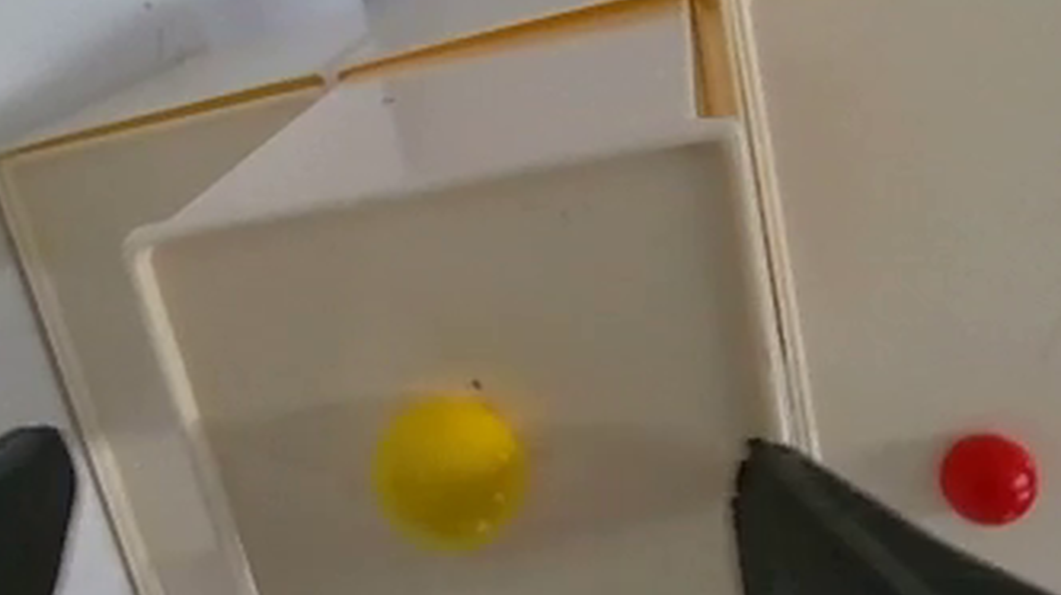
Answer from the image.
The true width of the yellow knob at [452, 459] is 18 mm.
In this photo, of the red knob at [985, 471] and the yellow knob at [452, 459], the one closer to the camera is the yellow knob.
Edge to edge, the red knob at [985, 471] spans 19 mm.
